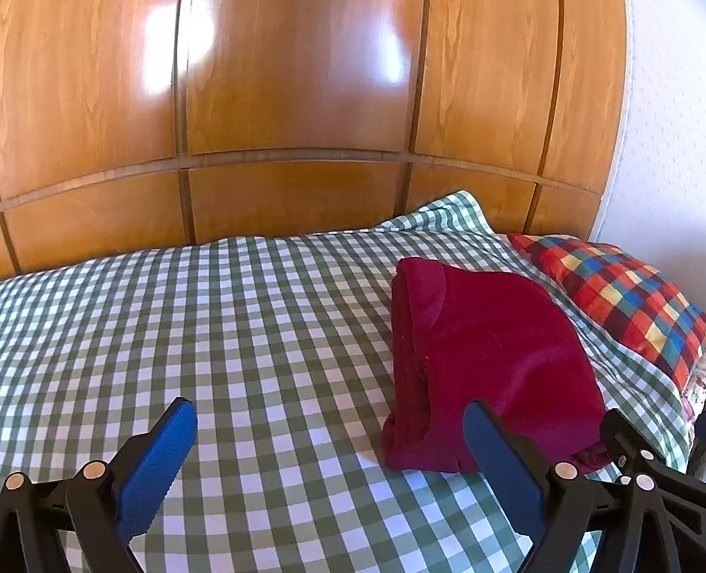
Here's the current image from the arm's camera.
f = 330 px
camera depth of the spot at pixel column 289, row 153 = 49.4 cm
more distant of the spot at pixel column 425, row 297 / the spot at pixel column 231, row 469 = the spot at pixel column 425, row 297
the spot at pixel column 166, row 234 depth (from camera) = 48.5 cm
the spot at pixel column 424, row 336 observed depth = 24.3 cm
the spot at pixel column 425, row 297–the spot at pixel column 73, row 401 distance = 34.2 cm
